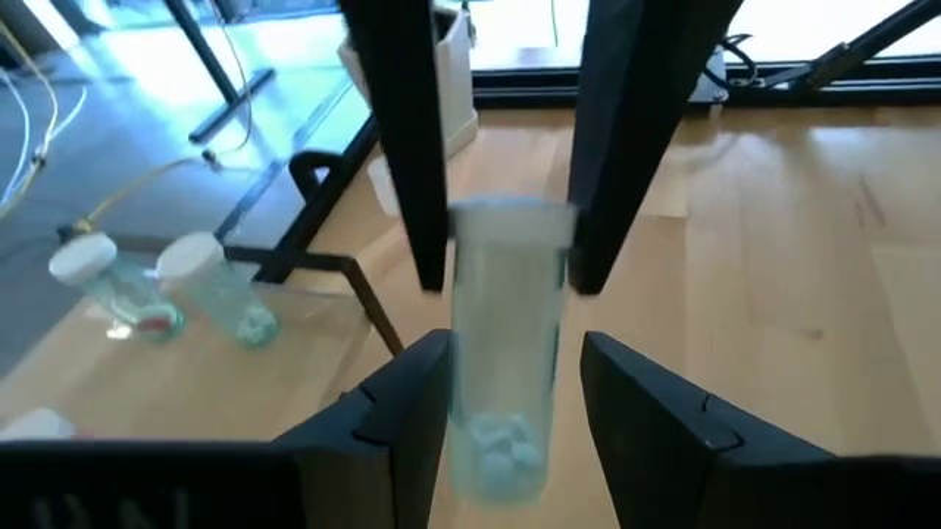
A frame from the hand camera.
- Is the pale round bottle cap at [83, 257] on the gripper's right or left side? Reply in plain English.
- Aligning the TCP with the pale round bottle cap at [83, 257] requires a shift to the left.
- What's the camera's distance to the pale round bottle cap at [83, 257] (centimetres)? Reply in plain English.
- The pale round bottle cap at [83, 257] appears at a camera distance of 22.6 centimetres.
